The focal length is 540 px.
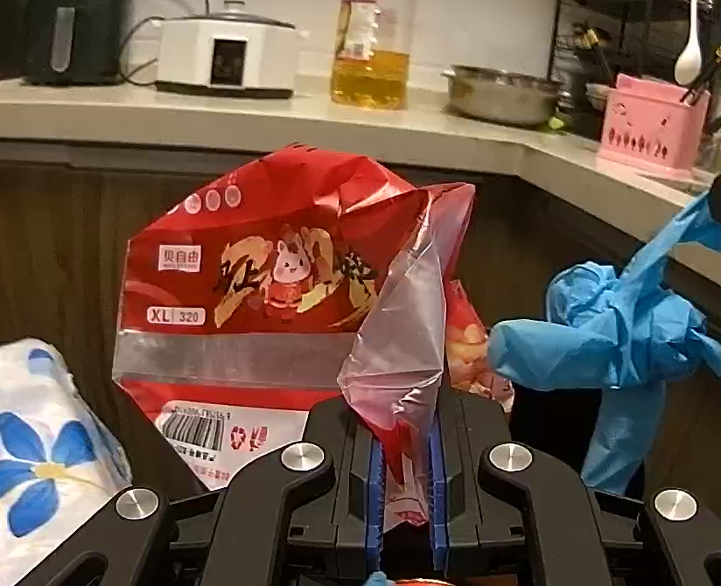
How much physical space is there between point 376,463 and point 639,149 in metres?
0.755

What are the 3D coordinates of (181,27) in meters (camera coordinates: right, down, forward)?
(-0.321, -0.447, 0.806)

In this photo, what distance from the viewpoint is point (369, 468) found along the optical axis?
8.6 centimetres

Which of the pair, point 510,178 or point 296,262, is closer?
point 296,262

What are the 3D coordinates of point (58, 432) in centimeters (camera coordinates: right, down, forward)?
(-19.9, 9.7, 30.3)

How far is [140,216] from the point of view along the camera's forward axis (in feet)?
2.232

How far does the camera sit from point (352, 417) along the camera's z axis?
0.324ft

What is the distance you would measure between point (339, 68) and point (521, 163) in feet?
1.503

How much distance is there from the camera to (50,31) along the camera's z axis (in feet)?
2.511

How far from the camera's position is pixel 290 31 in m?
0.877

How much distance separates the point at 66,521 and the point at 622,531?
0.910 feet

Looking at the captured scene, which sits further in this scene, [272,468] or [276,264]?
[276,264]

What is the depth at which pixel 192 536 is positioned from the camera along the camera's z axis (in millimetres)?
74

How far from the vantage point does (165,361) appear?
157mm

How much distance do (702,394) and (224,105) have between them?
676mm

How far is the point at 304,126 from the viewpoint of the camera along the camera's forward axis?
65.8 cm

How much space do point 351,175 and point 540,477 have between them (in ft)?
0.313

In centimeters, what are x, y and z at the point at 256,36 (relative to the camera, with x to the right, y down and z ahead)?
(-18.5, -43.0, 82.3)

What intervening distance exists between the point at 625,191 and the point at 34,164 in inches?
28.95

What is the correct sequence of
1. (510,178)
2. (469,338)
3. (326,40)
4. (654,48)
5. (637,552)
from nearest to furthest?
(637,552) → (469,338) → (510,178) → (654,48) → (326,40)

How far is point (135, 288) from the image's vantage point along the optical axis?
16.5cm

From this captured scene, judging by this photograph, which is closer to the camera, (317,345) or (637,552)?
(637,552)

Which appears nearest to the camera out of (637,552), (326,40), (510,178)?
(637,552)
